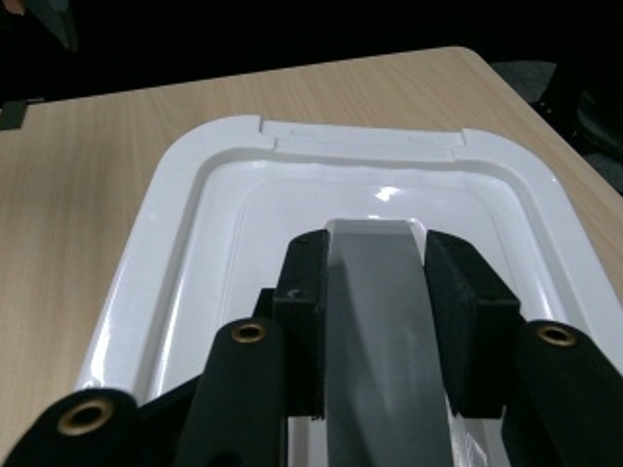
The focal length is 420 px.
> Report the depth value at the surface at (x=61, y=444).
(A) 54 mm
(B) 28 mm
(A) 54 mm
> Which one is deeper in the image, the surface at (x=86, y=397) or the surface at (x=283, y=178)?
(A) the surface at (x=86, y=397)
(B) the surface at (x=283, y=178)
(B) the surface at (x=283, y=178)
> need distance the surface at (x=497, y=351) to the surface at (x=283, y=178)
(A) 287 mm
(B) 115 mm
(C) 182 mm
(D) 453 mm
(B) 115 mm
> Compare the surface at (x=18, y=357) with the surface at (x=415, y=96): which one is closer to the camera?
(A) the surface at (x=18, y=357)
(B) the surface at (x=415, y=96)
(A) the surface at (x=18, y=357)
